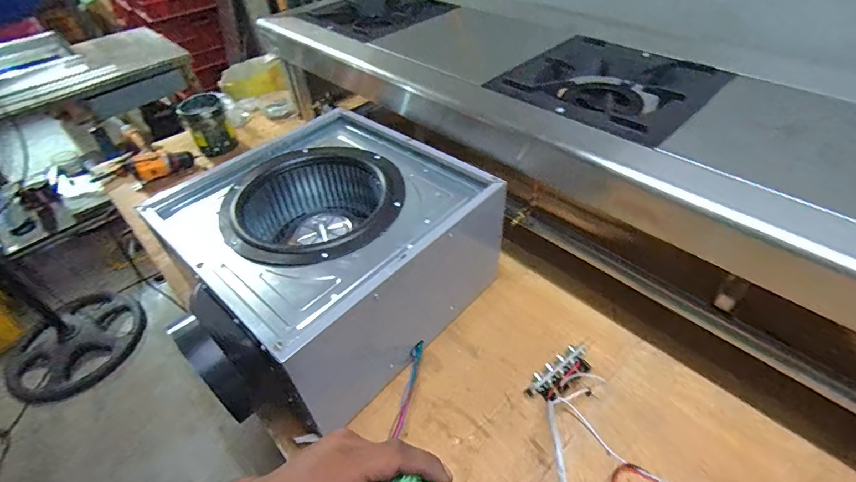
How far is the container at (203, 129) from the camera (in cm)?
114.6
